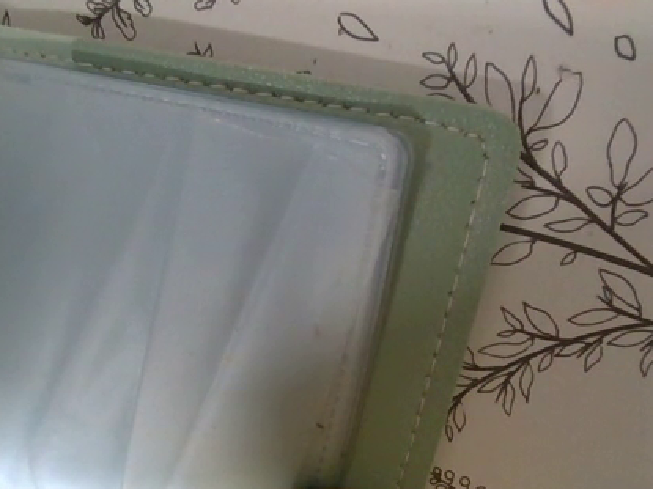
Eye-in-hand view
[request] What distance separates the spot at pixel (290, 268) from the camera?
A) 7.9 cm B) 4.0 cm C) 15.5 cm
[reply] A) 7.9 cm
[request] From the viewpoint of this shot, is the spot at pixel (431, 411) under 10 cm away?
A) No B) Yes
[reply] B) Yes
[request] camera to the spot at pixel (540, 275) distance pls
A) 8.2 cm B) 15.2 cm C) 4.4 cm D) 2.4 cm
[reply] A) 8.2 cm
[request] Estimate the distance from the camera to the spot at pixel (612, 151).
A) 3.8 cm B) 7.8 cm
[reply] B) 7.8 cm
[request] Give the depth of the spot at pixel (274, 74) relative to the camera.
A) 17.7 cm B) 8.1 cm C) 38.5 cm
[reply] B) 8.1 cm
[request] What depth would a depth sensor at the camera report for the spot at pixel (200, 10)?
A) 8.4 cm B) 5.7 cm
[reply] A) 8.4 cm
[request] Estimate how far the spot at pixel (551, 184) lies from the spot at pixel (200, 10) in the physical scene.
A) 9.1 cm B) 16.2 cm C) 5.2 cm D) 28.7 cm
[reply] C) 5.2 cm
